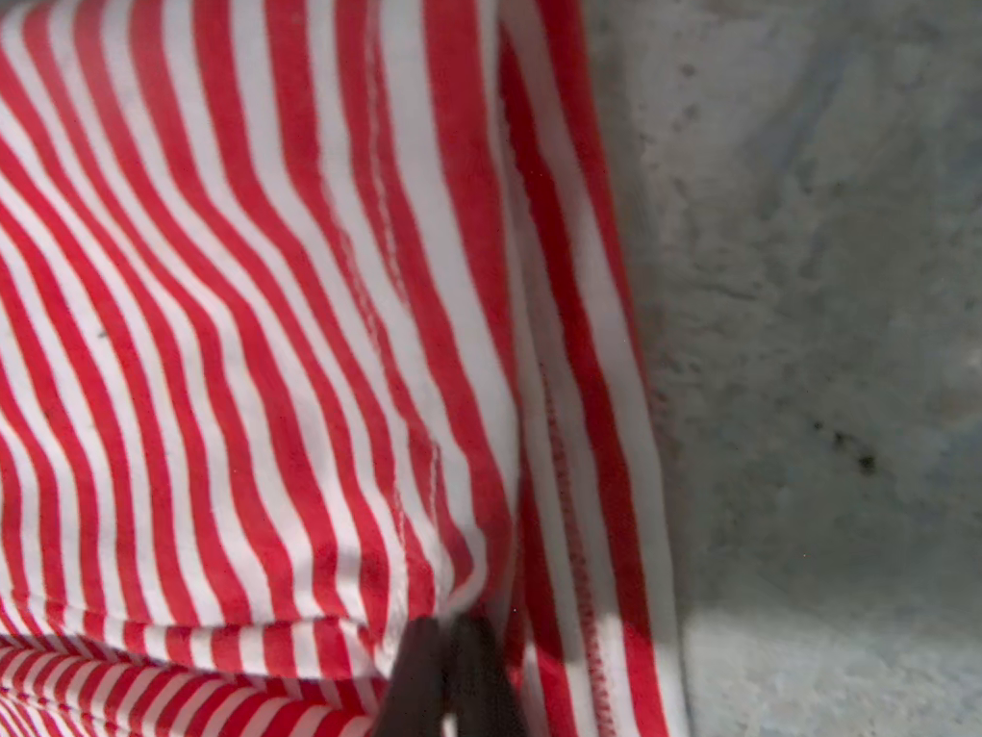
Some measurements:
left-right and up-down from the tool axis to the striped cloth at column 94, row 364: left: 0.054 metres; up: 0.029 metres
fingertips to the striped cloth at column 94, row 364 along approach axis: 0.026 metres
